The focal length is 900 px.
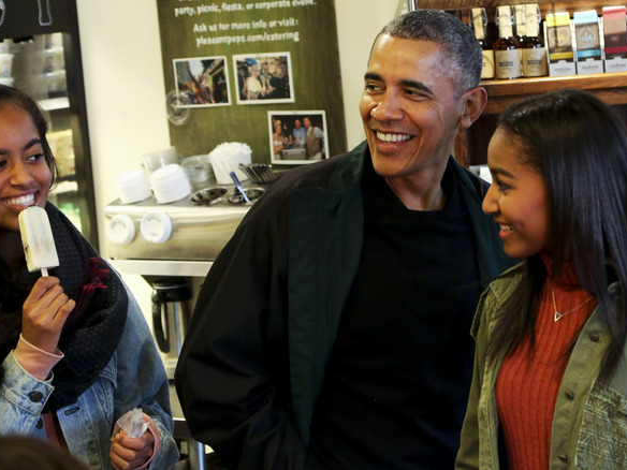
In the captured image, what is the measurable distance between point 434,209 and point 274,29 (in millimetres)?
2059

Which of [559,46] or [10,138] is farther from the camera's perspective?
[559,46]

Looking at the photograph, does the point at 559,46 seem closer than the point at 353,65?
Yes

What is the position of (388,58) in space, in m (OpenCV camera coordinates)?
(0.16, -0.38, 1.92)

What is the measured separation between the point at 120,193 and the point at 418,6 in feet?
4.68

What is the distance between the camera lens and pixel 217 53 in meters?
3.95

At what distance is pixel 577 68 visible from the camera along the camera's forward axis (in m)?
3.05

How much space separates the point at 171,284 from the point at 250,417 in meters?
1.83

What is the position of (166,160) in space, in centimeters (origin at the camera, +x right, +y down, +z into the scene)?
(-63, -32, 388)

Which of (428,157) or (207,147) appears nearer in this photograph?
(428,157)

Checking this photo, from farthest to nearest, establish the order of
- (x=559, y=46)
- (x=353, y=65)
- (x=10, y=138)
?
1. (x=353, y=65)
2. (x=559, y=46)
3. (x=10, y=138)

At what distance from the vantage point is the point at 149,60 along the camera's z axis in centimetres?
405

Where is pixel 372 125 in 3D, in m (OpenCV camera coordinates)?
(0.13, -0.24, 1.93)

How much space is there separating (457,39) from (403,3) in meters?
1.66

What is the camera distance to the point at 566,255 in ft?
4.92

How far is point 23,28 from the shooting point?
3.94m

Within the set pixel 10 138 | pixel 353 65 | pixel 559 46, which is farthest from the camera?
pixel 353 65

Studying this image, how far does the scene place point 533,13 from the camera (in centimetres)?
305

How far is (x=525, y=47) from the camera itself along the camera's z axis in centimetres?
307

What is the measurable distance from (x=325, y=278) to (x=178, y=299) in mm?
1840

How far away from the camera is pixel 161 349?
12.3 feet

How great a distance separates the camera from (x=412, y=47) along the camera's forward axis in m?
1.92

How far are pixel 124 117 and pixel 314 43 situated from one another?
3.10 ft
